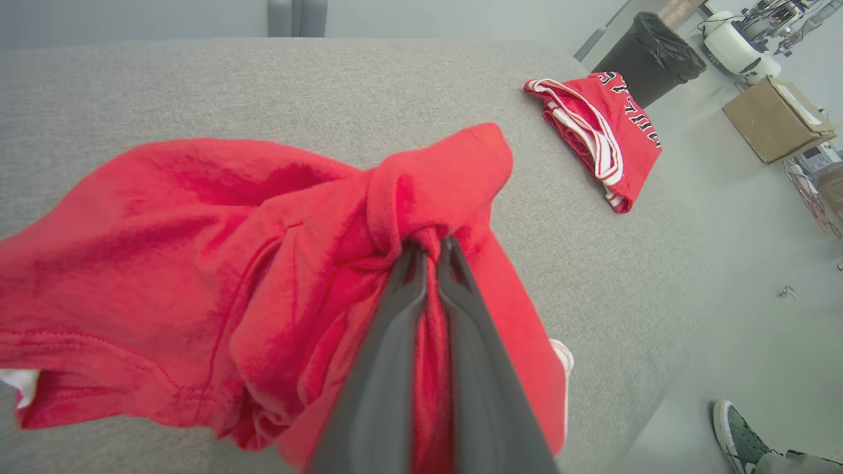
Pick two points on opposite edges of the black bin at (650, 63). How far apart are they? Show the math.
Real size: about 23.7 cm
Edge pixels: (619, 39), (677, 84)
Size in pixels = sqrt((677 - 619)^2 + (84 - 39)^2) = 73 px
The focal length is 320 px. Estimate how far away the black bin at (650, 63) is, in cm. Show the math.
Distance = focal length * real size / size in pixels = 320 * 23.7 / 73 = 103.9 cm
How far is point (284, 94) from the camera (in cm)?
27.0
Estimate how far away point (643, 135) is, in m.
0.43
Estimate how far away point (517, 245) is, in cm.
28.6
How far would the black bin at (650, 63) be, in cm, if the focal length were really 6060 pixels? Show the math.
Distance = focal length * real size / size in pixels = 6060 * 23.7 / 73 = 1967.4 cm
